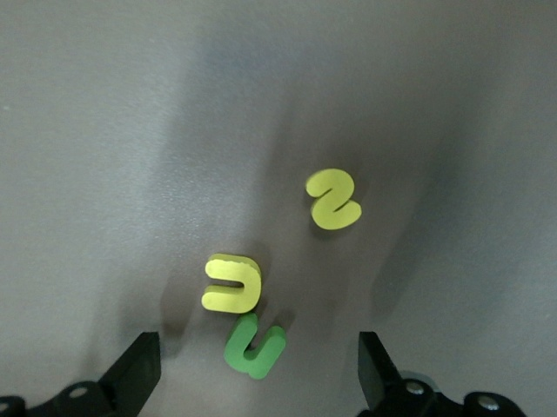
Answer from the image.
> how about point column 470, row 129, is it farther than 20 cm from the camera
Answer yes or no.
no
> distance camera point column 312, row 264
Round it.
approx. 15 cm
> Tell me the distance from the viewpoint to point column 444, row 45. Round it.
approx. 13 cm
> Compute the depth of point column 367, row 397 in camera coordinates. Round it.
approx. 13 cm
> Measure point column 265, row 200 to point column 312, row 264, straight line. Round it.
approx. 3 cm
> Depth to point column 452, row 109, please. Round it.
approx. 14 cm
